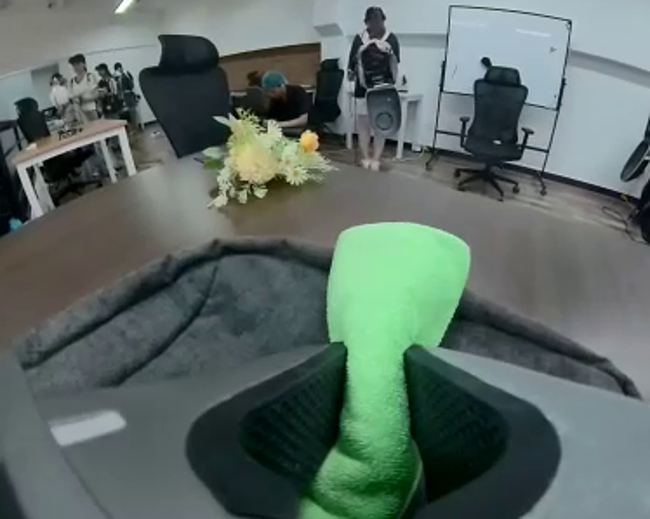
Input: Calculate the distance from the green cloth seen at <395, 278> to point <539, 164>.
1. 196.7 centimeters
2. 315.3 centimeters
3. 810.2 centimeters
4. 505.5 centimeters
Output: 2
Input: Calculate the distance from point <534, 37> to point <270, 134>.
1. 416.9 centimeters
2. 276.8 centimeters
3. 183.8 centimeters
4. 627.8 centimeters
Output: 2
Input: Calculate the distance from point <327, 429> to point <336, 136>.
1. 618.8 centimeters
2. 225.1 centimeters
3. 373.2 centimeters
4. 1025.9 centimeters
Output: 3
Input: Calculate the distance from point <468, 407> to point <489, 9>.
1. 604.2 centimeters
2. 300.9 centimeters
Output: 2
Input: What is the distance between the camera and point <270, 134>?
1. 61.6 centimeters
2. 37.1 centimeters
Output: 2
